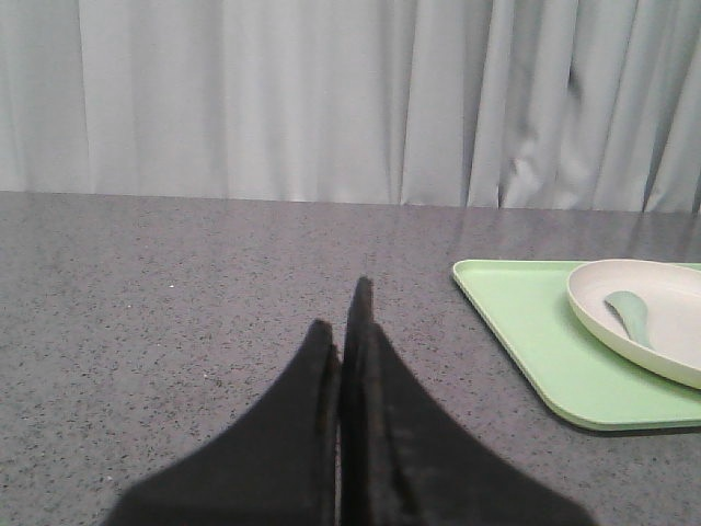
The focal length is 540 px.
the surface at <501, 73> distance from the surface at <9, 448> (mm): 729
the surface at <255, 407> depth value (mm): 83
the surface at <501, 73> rearward offset from the surface at <9, 448> (mm): 467
far object the surface at <199, 437> vs the surface at <321, 76>: surface at <321, 76>
